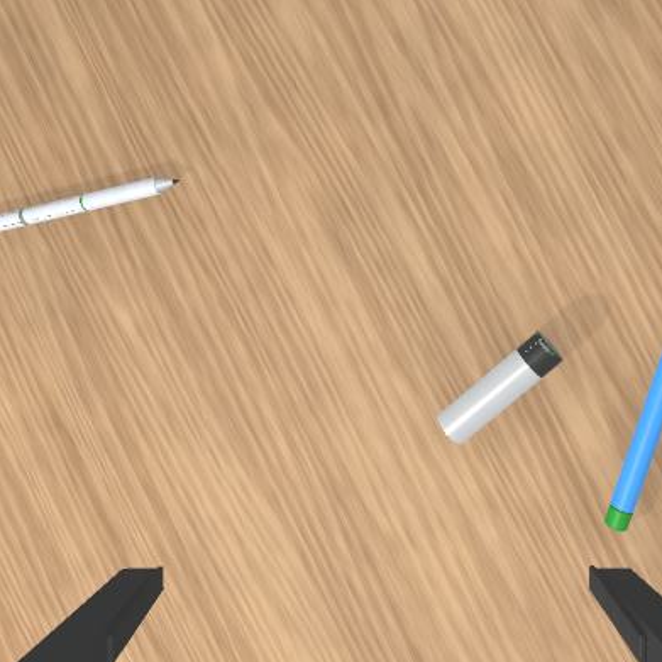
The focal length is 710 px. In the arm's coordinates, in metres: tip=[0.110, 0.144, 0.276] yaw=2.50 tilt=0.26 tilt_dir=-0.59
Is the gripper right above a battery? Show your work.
Battery: pixel (498, 388)
Going straight down, the gripper lands at: (486, 396)
Offset right in the picture ≈ 0.006 m
Offset up in the picture ≈ 0.004 m
Picture right, in the arm's axes = (cos(yaw), sin(yaw)) = (cos(2.50), sin(2.50)) = (-0.801, 0.598)
Picture up, in the arm's axes = (-sin(yaw), cos(yaw)) = (-0.598, -0.801)
Move = offset right × picture right + offset up × picture up = 0.006 × (-0.801, 0.598) + 0.004 × (-0.598, -0.801) = (-0.007, 0.000) m
Target = tip + move = (0.110, 0.144) + (-0.007, 0.000) = (0.103, 0.144) m
Distance to move = √((-0.007)² + 0.000²) = 0.007 m
Lined up (within 0.02 m)? 0.007 < 0.02, so yes
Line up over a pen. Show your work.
Pen: pixel (66, 207)
Going straight down, the gripper lands at: (486, 396)
Offset right in the picture ≈ -0.236 m
Offset up in the picture ≈ 0.093 m
Picture right, in the arm's axes = (cos(yaw), sin(yaw)) = (cos(2.50), sin(2.50)) = (-0.801, 0.598)
Picture up, in the arm's axes = (-sin(yaw), cos(yaw)) = (-0.598, -0.801)
Move = offset right × picture right + offset up × picture up = -0.236 × (-0.801, 0.598) + 0.093 × (-0.598, -0.801) = (0.133, -0.216) m
Target = tip + move = (0.110, 0.144) + (0.133, -0.216) = (0.243, -0.072) m
Distance to move = √(0.133² + (-0.216)²) = 0.254 m
Lined up before moving (within 0.02 m)? 0.254 ≥ 0.02, so no
